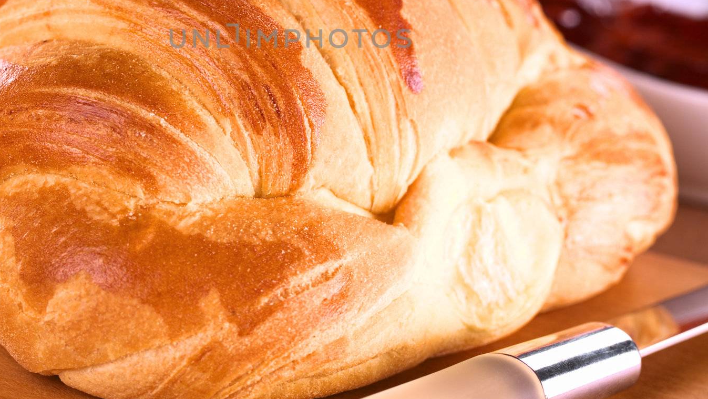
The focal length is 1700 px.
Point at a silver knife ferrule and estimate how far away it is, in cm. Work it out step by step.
Position in the image: (580, 364)
Edges: (499, 352), (640, 358)
Span in pixels = sqrt((640 - 499)^2 + (358 - 352)^2) = 141 px
Real span ≈ 2.0 cm
Depth = focal length * real span / span in pixels = 1700 * 2.0 / 141 = 24.1 cm
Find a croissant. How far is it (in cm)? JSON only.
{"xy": [264, 137], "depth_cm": 24.2}
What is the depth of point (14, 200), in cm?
24.2
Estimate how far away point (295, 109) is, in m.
0.243
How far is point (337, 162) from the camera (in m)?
0.246
